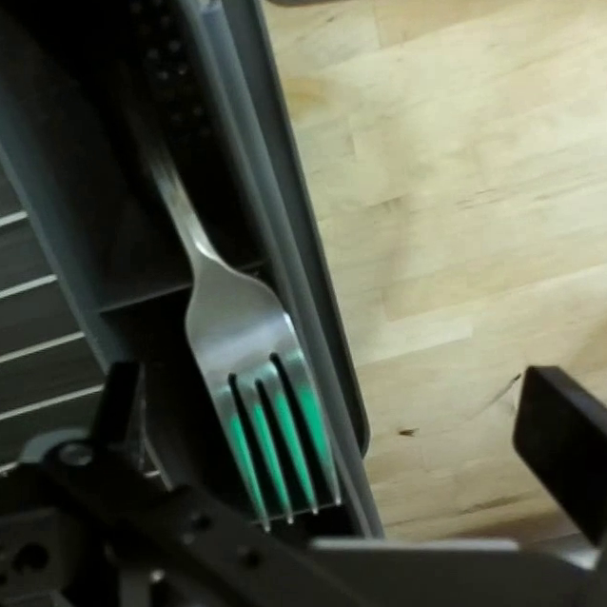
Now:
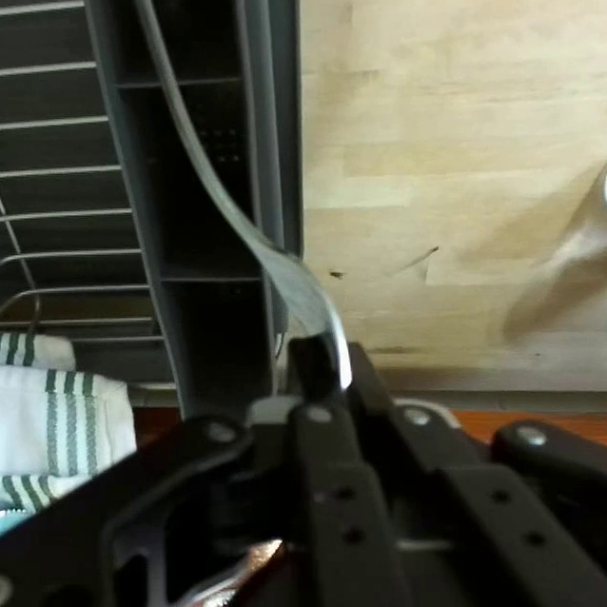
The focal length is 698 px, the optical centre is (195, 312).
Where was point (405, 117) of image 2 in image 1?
[445, 240]
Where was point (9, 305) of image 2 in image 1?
hidden
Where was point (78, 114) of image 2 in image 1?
[58, 335]
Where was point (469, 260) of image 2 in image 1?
hidden
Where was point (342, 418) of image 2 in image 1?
on the gripper
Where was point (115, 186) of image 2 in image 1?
hidden
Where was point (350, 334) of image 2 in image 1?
[441, 496]
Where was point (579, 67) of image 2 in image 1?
out of view
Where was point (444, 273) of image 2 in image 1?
hidden
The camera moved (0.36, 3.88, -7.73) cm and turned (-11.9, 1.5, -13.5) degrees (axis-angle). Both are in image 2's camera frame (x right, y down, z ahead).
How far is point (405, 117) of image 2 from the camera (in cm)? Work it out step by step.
Same point in image 1: (445, 240)
Lens distortion: small
Corrected for the turn = (445, 240) rotated by (11.9, -1.5, 13.5) degrees = (460, 152)
Shift in x = 460 - 405 = 55 px
Pixels from centre = 460 - 195 = 265 px
Depth = (focal length * move right - pixels from centre * move ahead) / shift = (698 * 0.36 - 265 * (-7.73)) / 55 = (251.28 - (-2048.45)) / 55 = 2299.73 / 55 = 41.8 cm
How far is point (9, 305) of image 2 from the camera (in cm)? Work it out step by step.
Same point in image 1: hidden, so can't triangulate
Depth by eye ~ 47.9 cm
